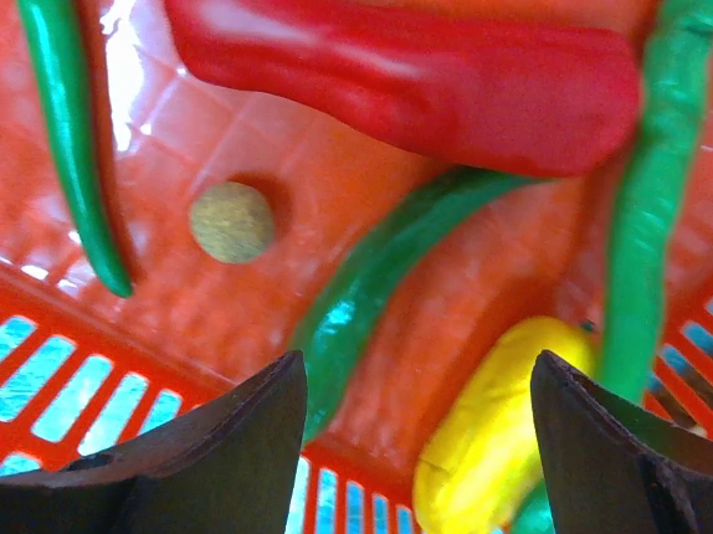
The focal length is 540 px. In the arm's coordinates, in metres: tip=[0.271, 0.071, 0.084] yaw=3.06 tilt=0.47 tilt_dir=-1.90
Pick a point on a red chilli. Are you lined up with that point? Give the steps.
Red chilli: pixel (422, 81)
Where the gripper would land: (402, 287)
Gap right in the image ≈ 0.004 m
Gap up in the image ≈ 0.071 m
Image right, in the arm's axes = (cos(yaw), sin(yaw)) = (cos(3.06), sin(3.06)) = (-0.997, 0.082)
Image up, in the arm's axes = (-sin(yaw), cos(yaw)) = (-0.082, -0.997)
Move = gap right × image right + gap up × image up = 0.004 × (-0.997, 0.082) + 0.071 × (-0.082, -0.997) = (-0.010, -0.070) m
Target = tip + move = (0.271, 0.071) + (-0.010, -0.070) = (0.261, 0.001) m
Length of the move = √((-0.010)² + (-0.070)²) = 0.071 m
Lined up (within 0.02 m)? 0.071 ≥ 0.02, so no
